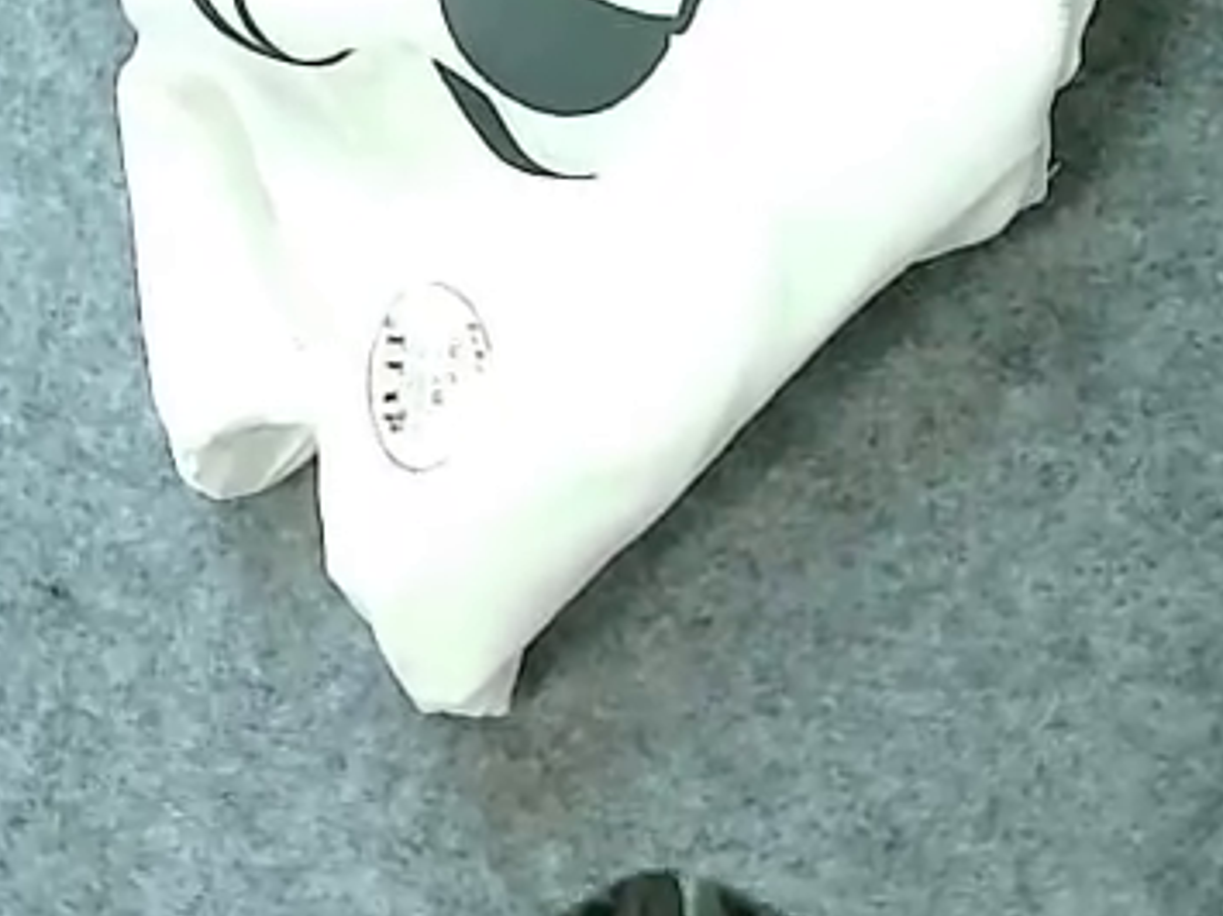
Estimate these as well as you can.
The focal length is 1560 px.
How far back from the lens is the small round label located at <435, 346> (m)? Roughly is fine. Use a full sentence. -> The small round label located at <435, 346> lies at roughly 0.21 meters from the camera.
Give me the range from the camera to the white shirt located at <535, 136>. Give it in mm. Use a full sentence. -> The white shirt located at <535, 136> appears at a camera distance of 211 millimeters.
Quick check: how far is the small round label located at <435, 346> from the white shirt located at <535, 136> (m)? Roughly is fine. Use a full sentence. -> The white shirt located at <535, 136> lies at a distance from the small round label located at <435, 346> of about 0.03 meters.
